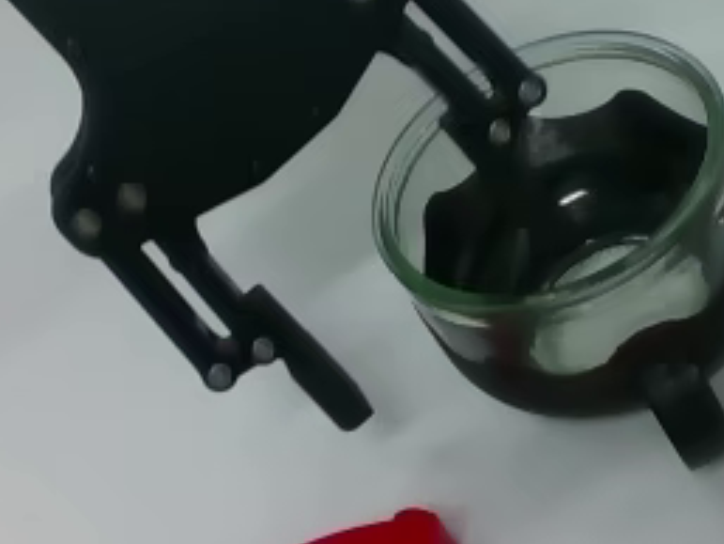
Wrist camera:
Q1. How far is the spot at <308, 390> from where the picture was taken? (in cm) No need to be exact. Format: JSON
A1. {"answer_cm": 36}

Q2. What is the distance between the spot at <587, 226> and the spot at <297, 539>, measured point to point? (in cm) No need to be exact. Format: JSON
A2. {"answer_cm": 9}

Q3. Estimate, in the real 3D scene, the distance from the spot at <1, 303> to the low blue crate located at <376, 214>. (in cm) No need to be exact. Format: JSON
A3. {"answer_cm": null}

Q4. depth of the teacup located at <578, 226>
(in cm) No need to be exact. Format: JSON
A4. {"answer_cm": 38}

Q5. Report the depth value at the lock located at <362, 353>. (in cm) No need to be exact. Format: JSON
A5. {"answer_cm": null}

